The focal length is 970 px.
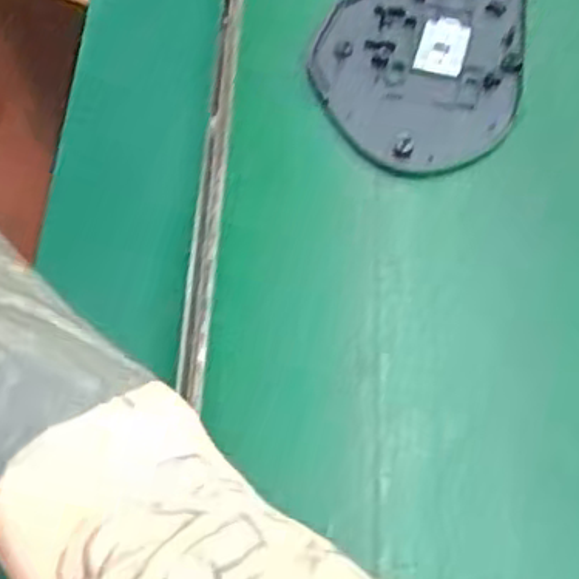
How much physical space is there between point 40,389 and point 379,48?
197mm

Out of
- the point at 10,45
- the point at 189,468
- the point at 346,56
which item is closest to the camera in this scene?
the point at 189,468

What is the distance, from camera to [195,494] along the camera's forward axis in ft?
0.678

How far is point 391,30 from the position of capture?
35.6cm

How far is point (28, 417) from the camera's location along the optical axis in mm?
210

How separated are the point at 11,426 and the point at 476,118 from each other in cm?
19.8

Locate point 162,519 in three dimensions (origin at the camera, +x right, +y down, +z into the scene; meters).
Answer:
(-0.026, 0.047, 0.200)

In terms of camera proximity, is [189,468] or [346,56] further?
[346,56]

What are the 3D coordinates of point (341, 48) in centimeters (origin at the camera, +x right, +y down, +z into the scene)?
(1.9, -8.8, 35.3)

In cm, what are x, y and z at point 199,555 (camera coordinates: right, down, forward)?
(-1.8, 5.3, 19.4)

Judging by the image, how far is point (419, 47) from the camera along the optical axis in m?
0.352

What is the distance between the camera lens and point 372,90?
348mm

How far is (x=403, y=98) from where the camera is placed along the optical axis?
13.63 inches

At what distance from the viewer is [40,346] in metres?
0.224

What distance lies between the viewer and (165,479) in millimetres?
208

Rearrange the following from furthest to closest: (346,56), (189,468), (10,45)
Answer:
(10,45), (346,56), (189,468)

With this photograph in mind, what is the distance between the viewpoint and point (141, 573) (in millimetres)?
190

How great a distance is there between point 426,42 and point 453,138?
0.042m

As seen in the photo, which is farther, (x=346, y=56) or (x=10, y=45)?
(x=10, y=45)

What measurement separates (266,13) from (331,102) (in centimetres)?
19.3

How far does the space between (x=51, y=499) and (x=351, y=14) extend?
0.227m

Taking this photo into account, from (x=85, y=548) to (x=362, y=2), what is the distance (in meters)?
0.244
